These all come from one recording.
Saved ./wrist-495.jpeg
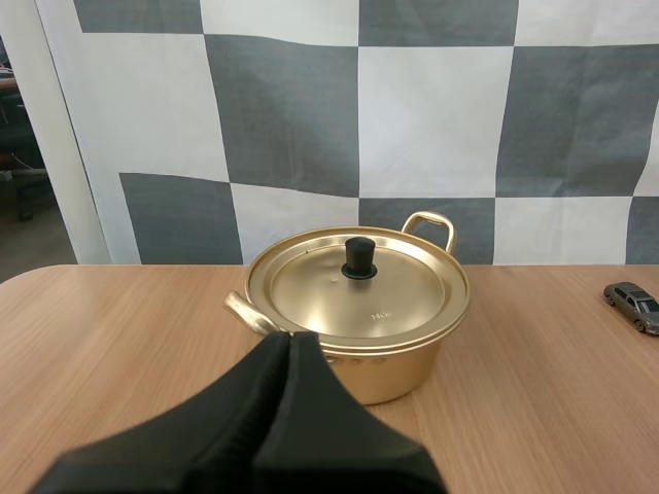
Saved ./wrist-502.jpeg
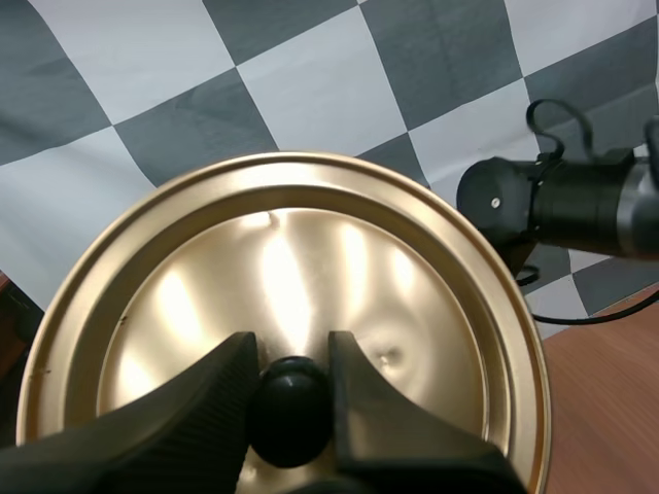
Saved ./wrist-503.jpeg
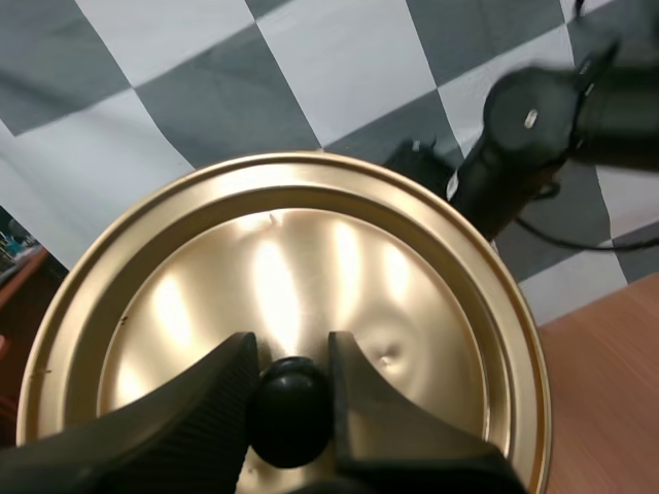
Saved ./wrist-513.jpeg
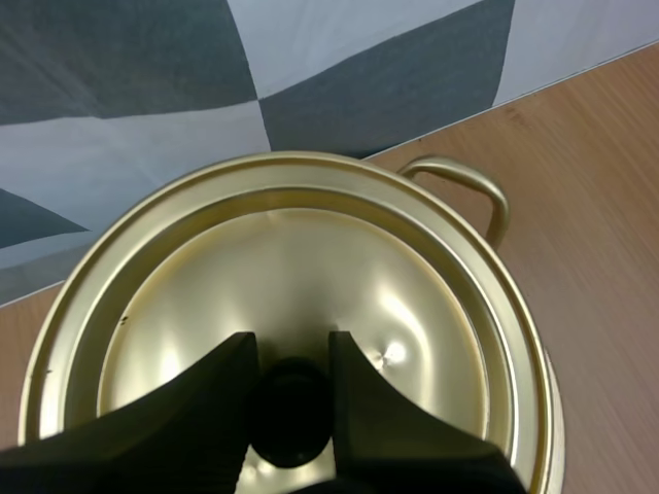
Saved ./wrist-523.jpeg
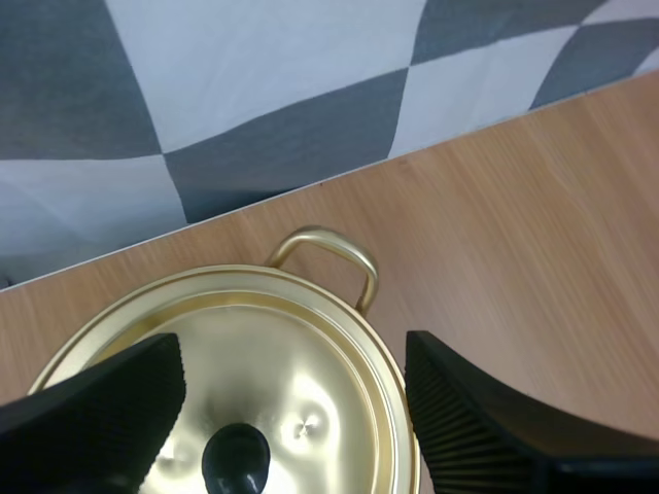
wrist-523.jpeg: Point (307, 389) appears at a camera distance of 190 millimetres.
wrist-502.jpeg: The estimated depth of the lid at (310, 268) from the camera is 149 millimetres.
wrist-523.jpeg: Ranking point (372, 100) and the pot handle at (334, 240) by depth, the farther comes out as point (372, 100).
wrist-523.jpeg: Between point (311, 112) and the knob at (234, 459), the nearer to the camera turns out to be the knob at (234, 459).
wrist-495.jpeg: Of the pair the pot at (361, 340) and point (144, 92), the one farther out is point (144, 92).
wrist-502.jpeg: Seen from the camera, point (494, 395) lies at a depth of 141 millimetres.
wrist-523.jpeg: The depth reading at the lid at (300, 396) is 188 millimetres.
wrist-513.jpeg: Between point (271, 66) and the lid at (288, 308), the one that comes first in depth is the lid at (288, 308).
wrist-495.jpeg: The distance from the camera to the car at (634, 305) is 365 millimetres.
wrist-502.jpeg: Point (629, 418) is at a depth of 496 millimetres.
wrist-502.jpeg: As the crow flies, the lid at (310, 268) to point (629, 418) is 552 millimetres.
